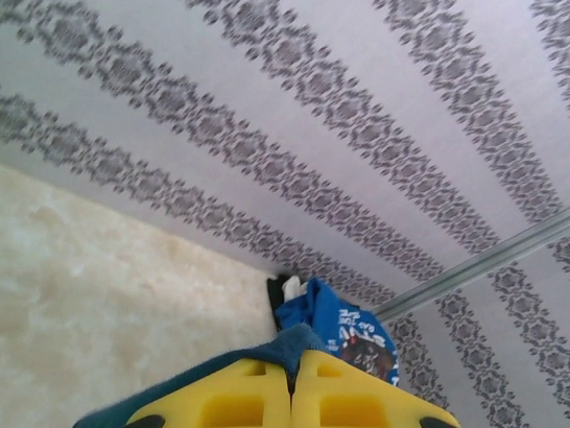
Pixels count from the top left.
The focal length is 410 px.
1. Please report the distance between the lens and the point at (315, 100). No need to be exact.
About 52 cm.
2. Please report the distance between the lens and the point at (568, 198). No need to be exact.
About 82 cm.
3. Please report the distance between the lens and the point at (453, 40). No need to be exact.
About 49 cm.
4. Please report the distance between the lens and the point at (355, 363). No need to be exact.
About 73 cm.
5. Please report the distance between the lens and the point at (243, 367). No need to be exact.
About 8 cm.
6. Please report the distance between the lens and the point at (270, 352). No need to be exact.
About 9 cm.
